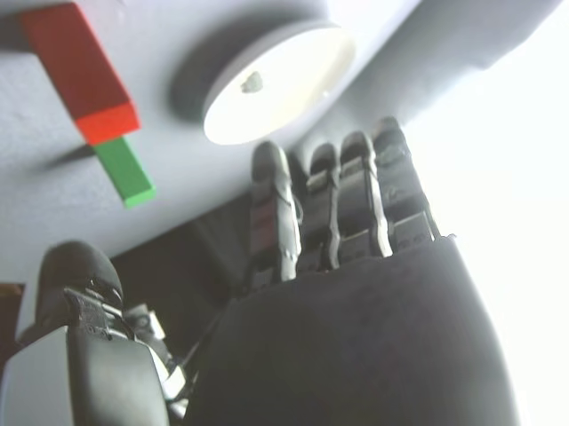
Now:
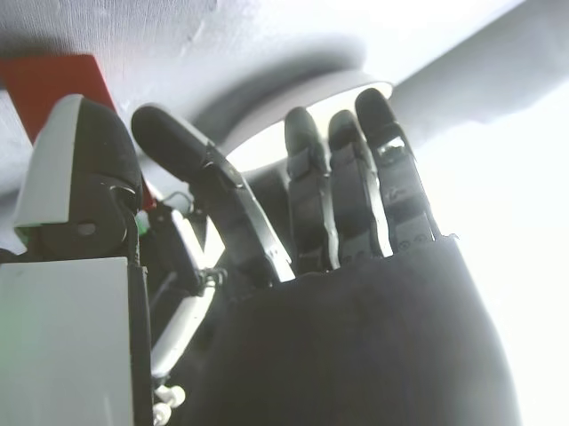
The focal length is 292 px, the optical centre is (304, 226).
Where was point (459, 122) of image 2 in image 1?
[458, 71]
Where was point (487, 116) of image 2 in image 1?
[485, 59]
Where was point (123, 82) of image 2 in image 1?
hidden
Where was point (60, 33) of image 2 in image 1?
out of view
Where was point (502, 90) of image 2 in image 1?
[494, 27]
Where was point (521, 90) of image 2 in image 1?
[513, 23]
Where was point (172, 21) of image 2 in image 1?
out of view
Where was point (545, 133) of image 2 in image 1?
[550, 65]
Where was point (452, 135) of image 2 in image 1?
[454, 87]
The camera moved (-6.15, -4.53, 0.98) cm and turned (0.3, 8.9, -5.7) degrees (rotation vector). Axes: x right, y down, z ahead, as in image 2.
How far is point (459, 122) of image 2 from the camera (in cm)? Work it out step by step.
In image 1: (458, 71)
Lens distortion: small
Without the rotation = (458, 71) rotated by (-0.3, -8.9, 5.7) degrees = (417, 96)
Disparity in x = 417 − 459 = -42 px
Pixels from centre = 417 − 304 = 113 px
Depth = (focal length × move right − pixels from centre × move ahead) ÷ disparity = (292 × (-6.15) − 113 × 0.98) ÷ (-42) = (-1795.8 − 110.74) ÷ (-42) = -1906.54 ÷ (-42) = 45.4 cm
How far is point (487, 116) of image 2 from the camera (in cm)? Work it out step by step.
In image 1: (485, 59)
Lens distortion: small
Without the rotation = (485, 59) rotated by (-0.3, -8.9, 5.7) degrees = (441, 89)
Disparity in x = 441 − 487 = -46 px
Pixels from centre = 441 − 304 = 137 px
Depth = (focal length × move right − pixels from centre × move ahead) ÷ disparity = (292 × (-6.15) − 137 × 0.98) ÷ (-46) = (-1795.8 − 134.26) ÷ (-46) = -1930.06 ÷ (-46) = 42.0 cm
